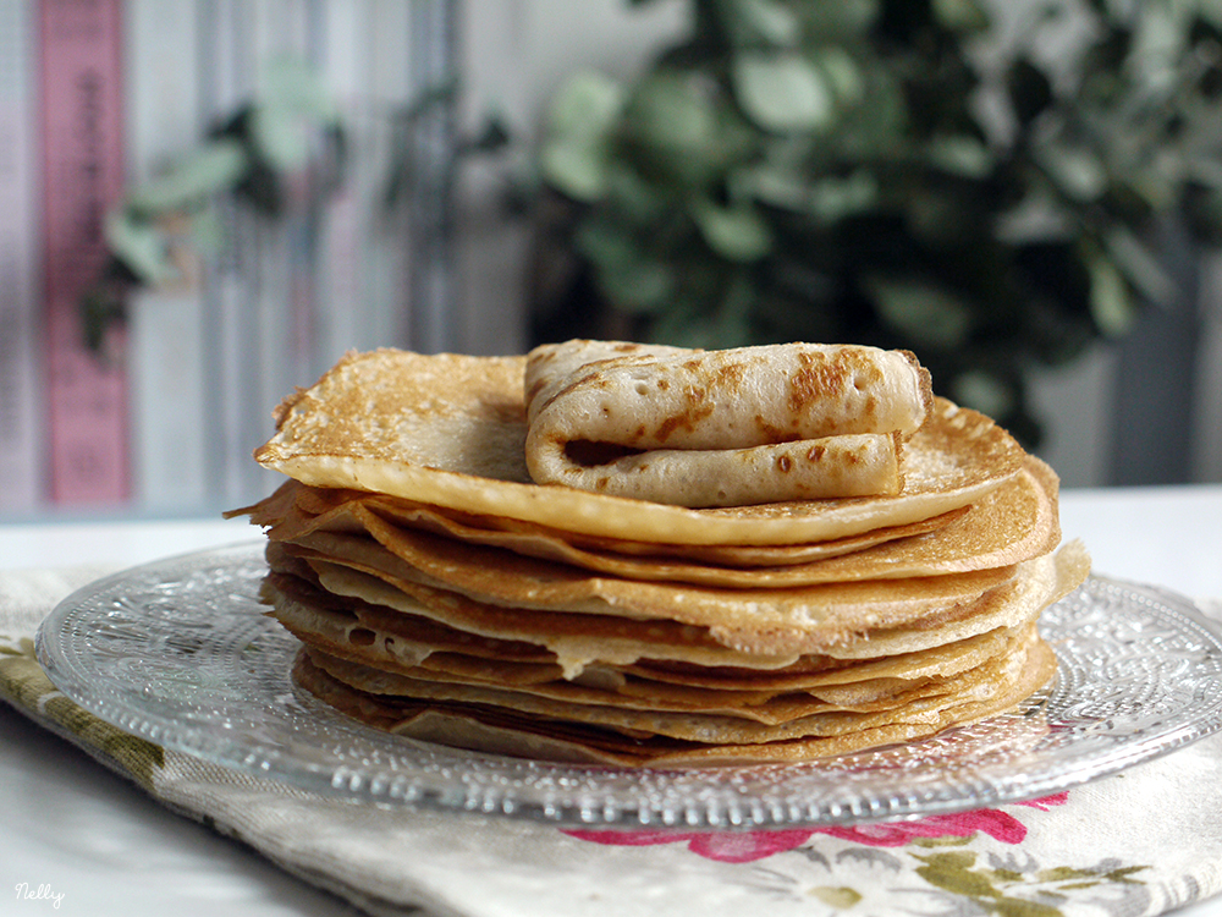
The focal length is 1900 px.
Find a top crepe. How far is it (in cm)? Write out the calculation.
Pixel: (488, 472)
Endpoints: (280, 429), (1007, 478)
Apparent size = √((1007 − 280)² + (478 − 429)²) = 729 px
Actual size ≈ 17.7 cm
Distance from the camera = focal length × actual size ÷ apparent size = 1900 × 17.7 ÷ 729 = 46.1 cm
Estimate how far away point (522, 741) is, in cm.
40.6
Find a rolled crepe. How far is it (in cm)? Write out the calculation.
Pixel: (720, 421)
Endpoints: (529, 421), (921, 421)
Apparent size = 921 − 529 = 392 px
Actual size ≈ 9.2 cm
Distance from the camera = focal length × actual size ÷ apparent size = 1900 × 9.2 ÷ 392 = 44.6 cm
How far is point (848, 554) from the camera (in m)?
0.419
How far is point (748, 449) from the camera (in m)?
0.444
